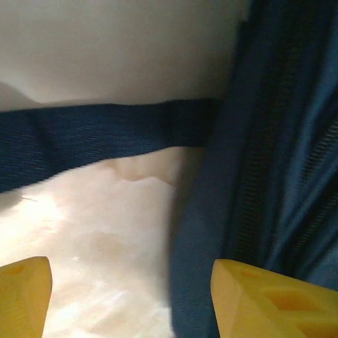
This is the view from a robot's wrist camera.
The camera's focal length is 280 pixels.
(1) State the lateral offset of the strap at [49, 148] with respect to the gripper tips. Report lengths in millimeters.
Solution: 29 mm left
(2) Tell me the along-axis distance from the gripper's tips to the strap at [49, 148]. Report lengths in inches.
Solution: around 0.9 in
